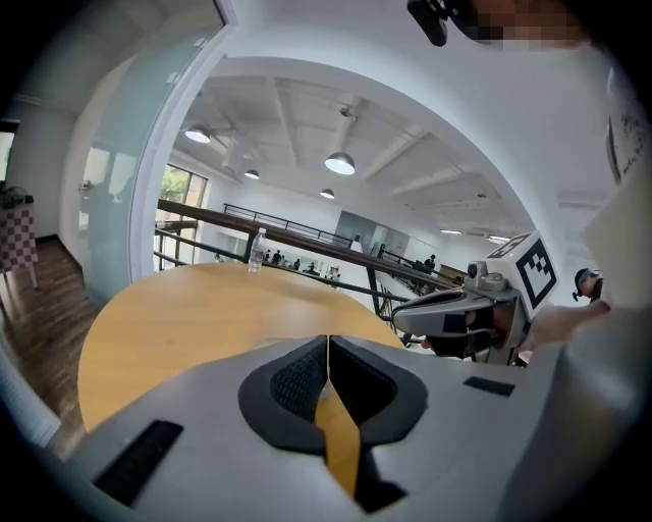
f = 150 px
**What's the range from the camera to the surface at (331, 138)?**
Roughly 370.9 cm.

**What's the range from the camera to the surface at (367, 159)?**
Roughly 440.7 cm.

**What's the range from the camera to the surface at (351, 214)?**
Roughly 626.8 cm.

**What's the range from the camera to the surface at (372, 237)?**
Roughly 645.6 cm.

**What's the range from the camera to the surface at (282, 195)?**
Roughly 611.5 cm.

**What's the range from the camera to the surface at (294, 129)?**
Roughly 362.9 cm.

